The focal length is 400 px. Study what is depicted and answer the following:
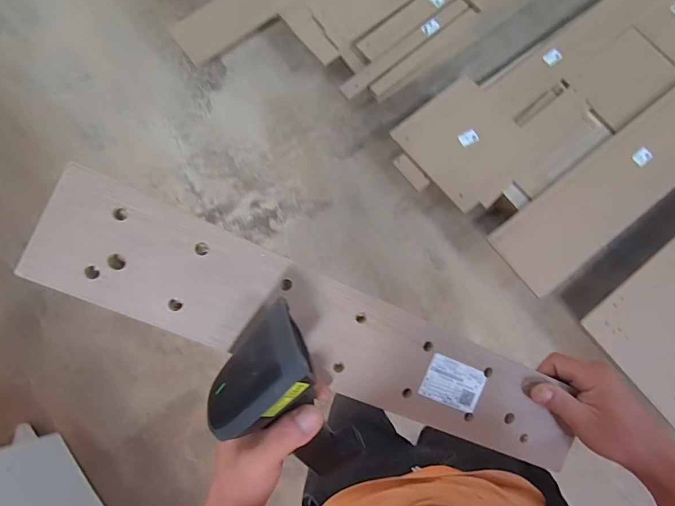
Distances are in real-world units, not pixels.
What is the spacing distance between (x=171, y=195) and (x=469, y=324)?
1.167m

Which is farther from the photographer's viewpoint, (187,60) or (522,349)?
(187,60)

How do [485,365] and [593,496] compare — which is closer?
[485,365]

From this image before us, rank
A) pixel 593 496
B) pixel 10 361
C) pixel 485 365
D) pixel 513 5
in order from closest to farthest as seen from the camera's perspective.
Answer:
pixel 485 365 → pixel 593 496 → pixel 10 361 → pixel 513 5

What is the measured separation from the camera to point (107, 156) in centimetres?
151.5

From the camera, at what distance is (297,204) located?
1489mm

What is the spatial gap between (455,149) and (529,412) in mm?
1112

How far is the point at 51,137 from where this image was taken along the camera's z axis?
1.551 m

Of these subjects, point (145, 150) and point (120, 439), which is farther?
point (145, 150)

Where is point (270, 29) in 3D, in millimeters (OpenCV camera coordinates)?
(-256, -860, 1604)

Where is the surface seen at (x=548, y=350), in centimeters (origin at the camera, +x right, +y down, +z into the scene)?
(73.5, 34.0, 133.6)

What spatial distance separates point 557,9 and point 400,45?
82.4 centimetres

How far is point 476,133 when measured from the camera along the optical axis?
4.394 feet

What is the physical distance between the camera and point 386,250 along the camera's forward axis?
1.450 metres

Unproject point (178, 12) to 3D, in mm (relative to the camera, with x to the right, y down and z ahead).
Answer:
(-622, -943, 1658)

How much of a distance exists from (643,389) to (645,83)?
3.758ft

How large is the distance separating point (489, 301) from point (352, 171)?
27.01 inches

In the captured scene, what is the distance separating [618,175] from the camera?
1.369m

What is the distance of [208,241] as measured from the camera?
302 mm

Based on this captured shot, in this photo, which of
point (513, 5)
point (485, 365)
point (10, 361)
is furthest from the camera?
point (513, 5)

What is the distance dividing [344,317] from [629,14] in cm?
184.7

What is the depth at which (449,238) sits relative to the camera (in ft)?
4.692

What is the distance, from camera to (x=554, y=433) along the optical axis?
1.253 feet
